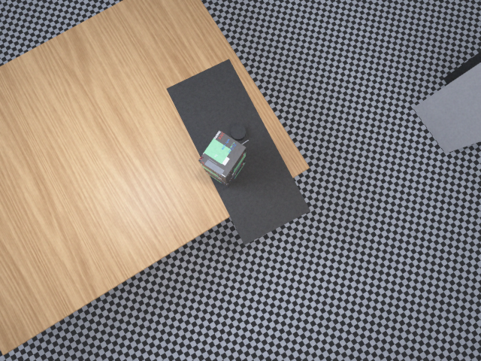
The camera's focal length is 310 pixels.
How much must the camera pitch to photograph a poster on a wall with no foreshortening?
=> around 82°
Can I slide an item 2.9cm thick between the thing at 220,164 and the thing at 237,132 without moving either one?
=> yes
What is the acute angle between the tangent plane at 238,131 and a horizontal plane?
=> around 0°
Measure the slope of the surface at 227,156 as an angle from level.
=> around 0°
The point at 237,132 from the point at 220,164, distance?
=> around 26.2cm
